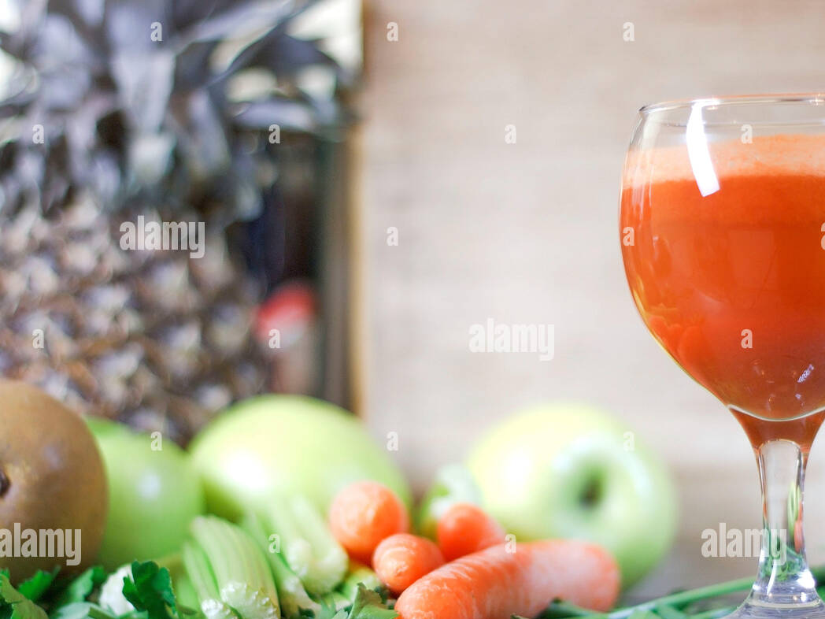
what's the real distance the glass rim seen at (775, 101) to the wine glass seen at (778, 303)
Use cm.

5.3 cm

what's the real distance the second green apple seen at (577, 483) to the carrot seen at (501, 592)
Use cm.

12.1 cm

what's the real distance the green apple seen at (286, 454) to the chopped celery seen at (228, 589)
Use cm.

14.9 cm

what's the real distance the point at (539, 578) to the point at (456, 272)
Use cm.

22.2 cm

